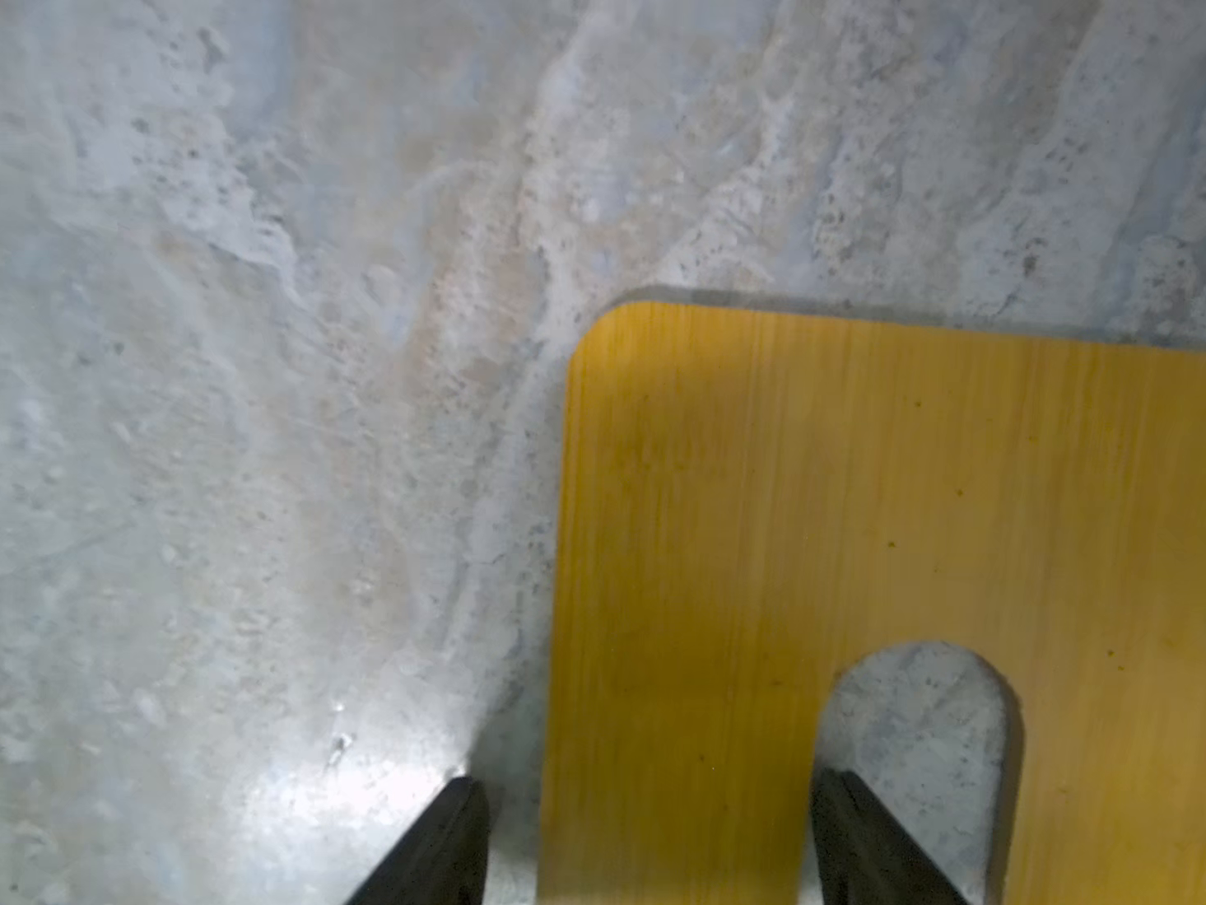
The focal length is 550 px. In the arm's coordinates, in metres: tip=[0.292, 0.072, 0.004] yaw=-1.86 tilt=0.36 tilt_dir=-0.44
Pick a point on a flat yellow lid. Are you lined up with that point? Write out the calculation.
Flat yellow lid: pixel (909, 478)
Going straight down, the gripper lands at: (647, 804)
Error right in the picture ≈ 0.043 m
Error up in the picture ≈ 0.052 m
Picture right, in the arm's axes = (cos(yaw), sin(yaw)) = (cos(-1.86), sin(-1.86)) = (-0.285, -0.958)
Picture up, in the arm's axes = (-sin(yaw), cos(yaw)) = (0.958, -0.285)
Move = error right * picture right + error up * picture up = 0.043 * (-0.285, -0.958) + 0.052 * (0.958, -0.285) = (0.038, -0.056) m
Target = tip + move = (0.292, 0.072) + (0.038, -0.056) = (0.330, 0.016) m
Length of the move = sqrt(0.038^2 + (-0.056)^2) = 0.068 m
Lined up (within 0.02 m)? 0.068 >= 0.02, so no
